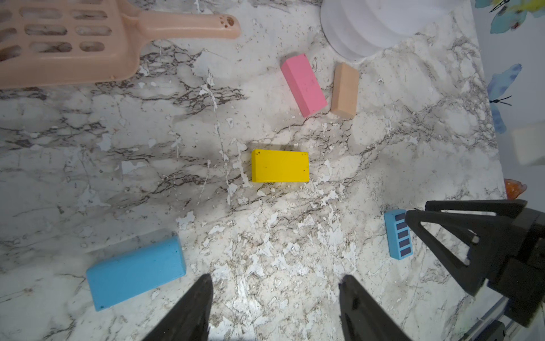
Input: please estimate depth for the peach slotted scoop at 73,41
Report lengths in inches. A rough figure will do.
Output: 5
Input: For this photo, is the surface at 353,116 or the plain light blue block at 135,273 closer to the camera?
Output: plain light blue block at 135,273
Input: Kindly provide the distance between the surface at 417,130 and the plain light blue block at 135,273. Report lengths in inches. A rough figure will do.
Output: 16
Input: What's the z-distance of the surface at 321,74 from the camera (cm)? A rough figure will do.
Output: 25
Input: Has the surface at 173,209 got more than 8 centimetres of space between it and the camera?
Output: Yes.
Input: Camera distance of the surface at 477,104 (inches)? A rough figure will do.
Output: 16
